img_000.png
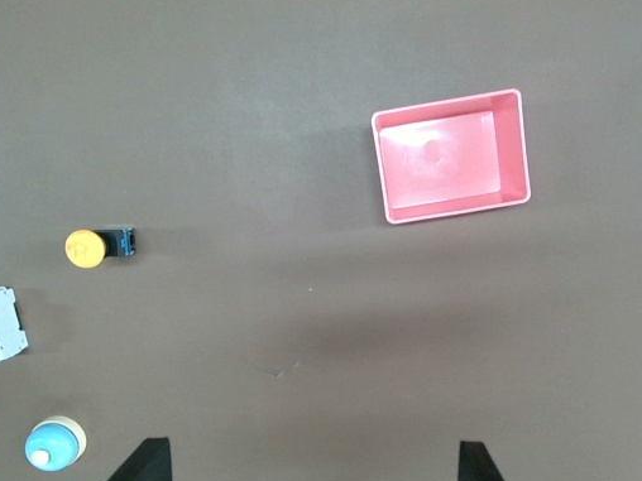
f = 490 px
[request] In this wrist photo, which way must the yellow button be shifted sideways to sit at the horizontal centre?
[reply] right
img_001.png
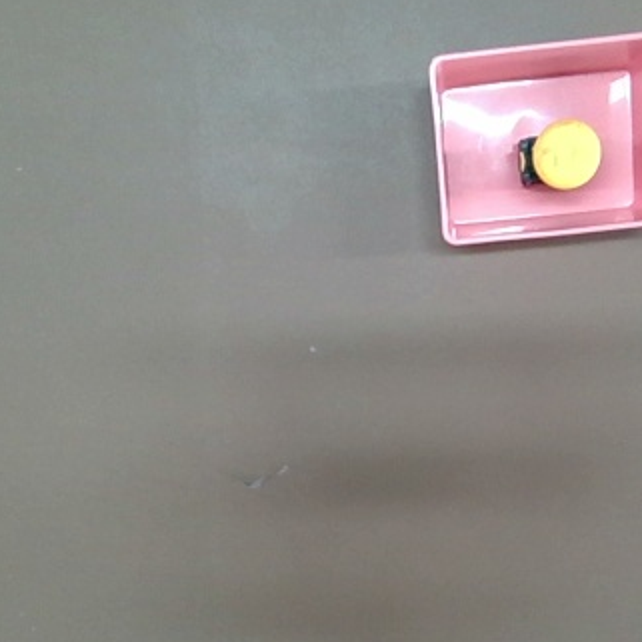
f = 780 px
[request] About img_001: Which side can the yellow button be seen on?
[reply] right
